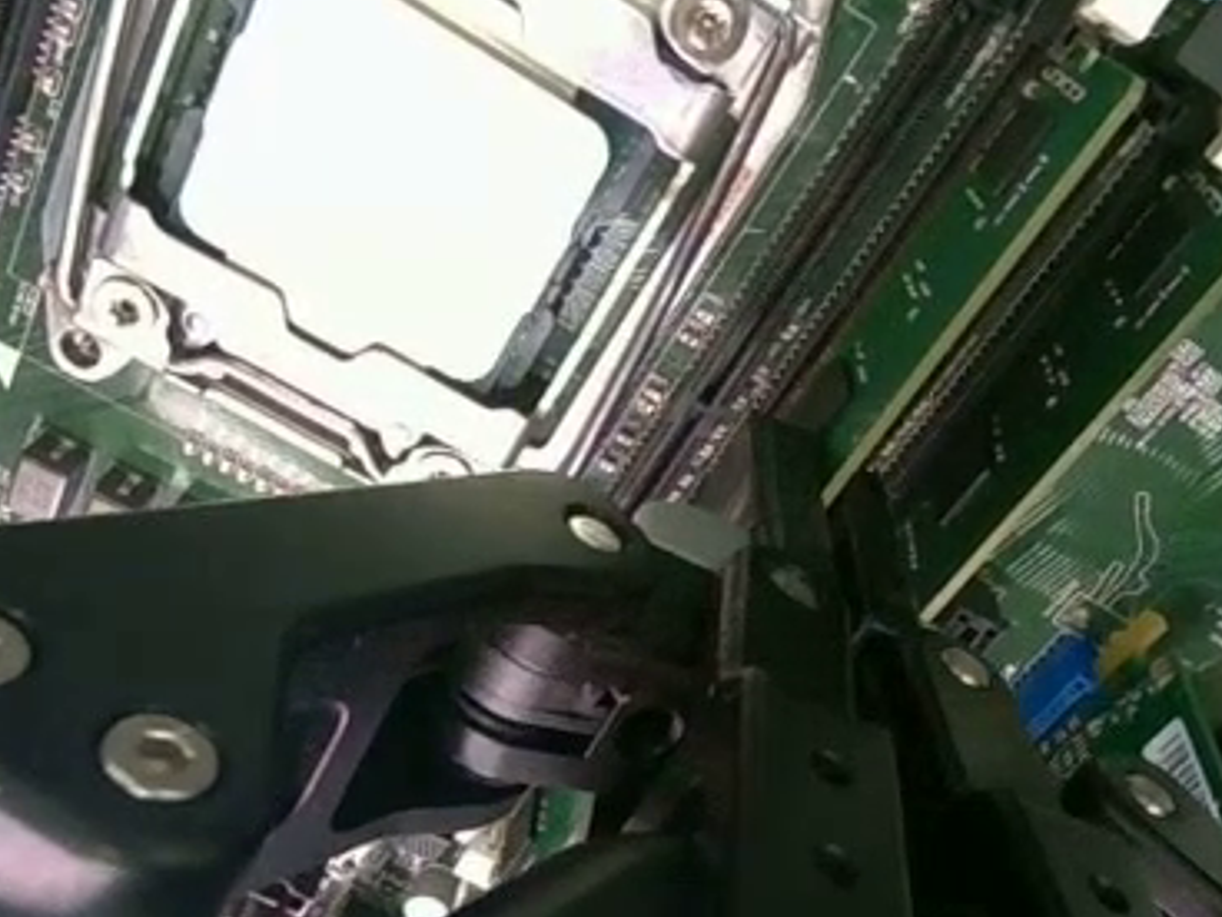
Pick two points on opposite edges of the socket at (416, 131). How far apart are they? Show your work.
Real size ≈ 7.7 cm
Edge pixels: (107, 37), (736, 230)
Size in pixels = √((736 - 107)² + (230 - 37)²) = 658 px
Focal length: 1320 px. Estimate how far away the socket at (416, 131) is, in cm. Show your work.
Distance = focal length · real size / size in pixels = 1320 · 7.7 / 658 = 15.4 cm
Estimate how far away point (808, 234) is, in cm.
16.2
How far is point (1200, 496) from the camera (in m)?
0.178
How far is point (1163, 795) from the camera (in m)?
0.121
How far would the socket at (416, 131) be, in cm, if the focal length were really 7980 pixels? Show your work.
Distance = focal length · real size / size in pixels = 7980 · 7.7 / 658 = 93.4 cm
